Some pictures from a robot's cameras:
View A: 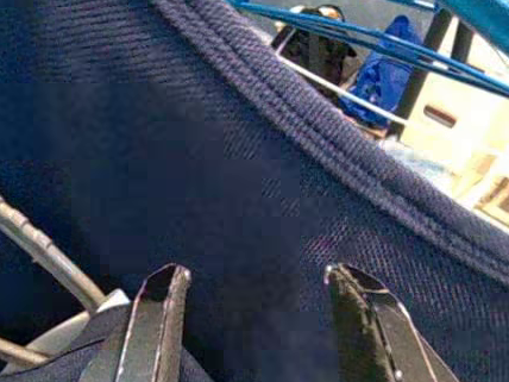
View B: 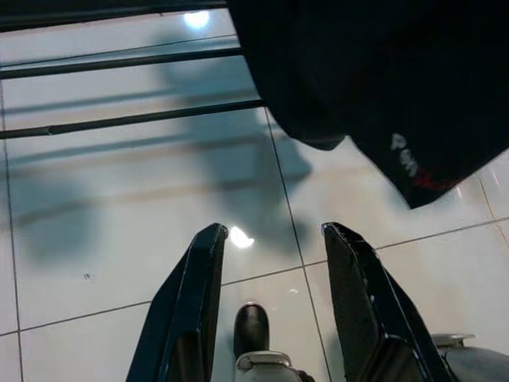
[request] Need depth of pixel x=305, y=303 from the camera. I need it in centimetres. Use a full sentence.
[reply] Seen from the camera, pixel x=305, y=303 lies at a depth of 69.5 cm.
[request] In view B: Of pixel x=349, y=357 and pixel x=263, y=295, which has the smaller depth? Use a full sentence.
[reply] In the comparison between pixel x=349, y=357 and pixel x=263, y=295, the closer to the camera is pixel x=349, y=357.
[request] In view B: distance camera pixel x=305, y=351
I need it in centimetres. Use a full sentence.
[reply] Relative to the camera, pixel x=305, y=351 sits at a depth of 67.4 cm.
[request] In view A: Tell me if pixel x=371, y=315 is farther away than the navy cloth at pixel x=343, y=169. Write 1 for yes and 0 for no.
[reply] 0
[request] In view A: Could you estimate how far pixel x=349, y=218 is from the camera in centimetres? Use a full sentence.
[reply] Measured from the camera, pixel x=349, y=218 is 11.4 cm away.
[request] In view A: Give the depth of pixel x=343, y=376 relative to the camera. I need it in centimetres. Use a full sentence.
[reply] The estimated depth of pixel x=343, y=376 from the camera is 9.2 cm.
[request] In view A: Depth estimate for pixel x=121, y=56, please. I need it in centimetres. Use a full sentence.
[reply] Pixel x=121, y=56 lies at roughly 10.5 cm from the camera.
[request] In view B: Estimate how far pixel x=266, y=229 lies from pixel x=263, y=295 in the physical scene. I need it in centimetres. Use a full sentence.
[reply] The distance separating pixel x=263, y=295 and pixel x=266, y=229 is roughly 14.1 cm.
